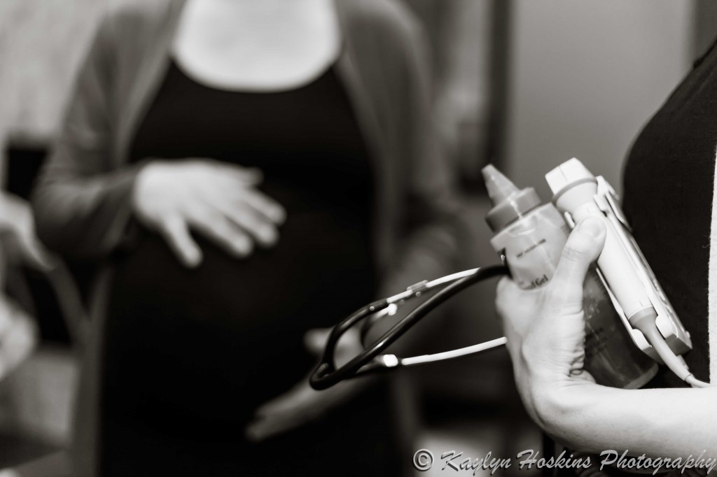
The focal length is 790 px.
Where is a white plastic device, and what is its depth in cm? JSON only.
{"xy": [618, 257], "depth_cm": 51.6}
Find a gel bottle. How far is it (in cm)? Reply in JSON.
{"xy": [538, 264], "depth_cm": 53.8}
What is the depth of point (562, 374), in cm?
50.4
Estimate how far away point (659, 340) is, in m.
0.506
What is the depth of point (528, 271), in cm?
54.4
